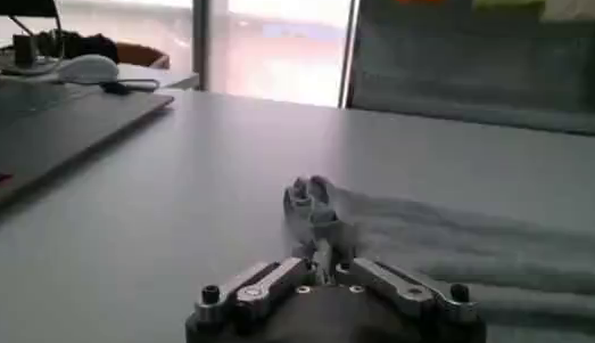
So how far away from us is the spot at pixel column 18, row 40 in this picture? 721 mm
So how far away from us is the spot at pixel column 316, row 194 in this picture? 279 mm
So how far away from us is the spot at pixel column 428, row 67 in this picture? 1463 mm
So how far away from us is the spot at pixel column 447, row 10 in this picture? 1381 mm
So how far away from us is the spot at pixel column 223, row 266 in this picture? 209 mm
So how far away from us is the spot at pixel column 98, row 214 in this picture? 247 mm
